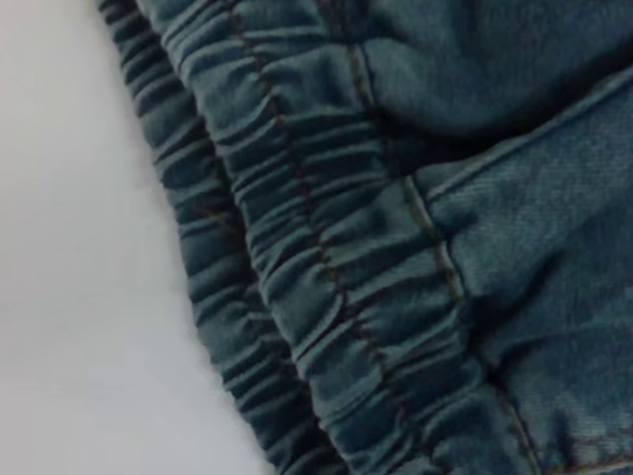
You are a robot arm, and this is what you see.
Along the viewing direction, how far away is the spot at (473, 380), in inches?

8.1 in

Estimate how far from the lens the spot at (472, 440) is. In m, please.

0.205 m

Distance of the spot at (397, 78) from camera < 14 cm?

nope

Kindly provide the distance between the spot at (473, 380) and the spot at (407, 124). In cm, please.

6.7 cm

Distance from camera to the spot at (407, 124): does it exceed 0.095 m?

yep

